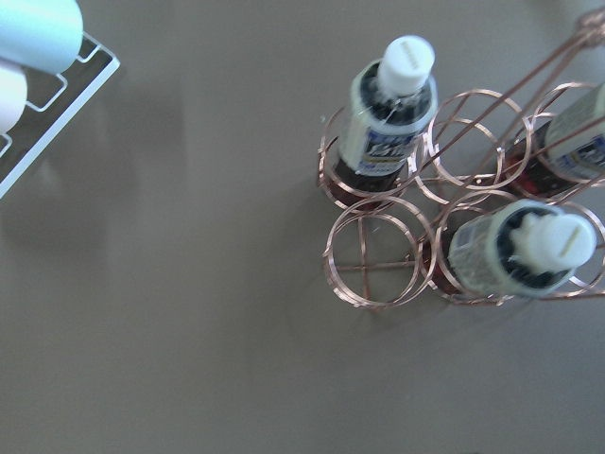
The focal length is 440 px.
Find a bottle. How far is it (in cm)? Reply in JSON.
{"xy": [524, 250], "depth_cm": 27.2}
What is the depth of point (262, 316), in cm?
44.7
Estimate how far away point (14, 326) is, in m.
0.449
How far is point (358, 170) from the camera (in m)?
0.357
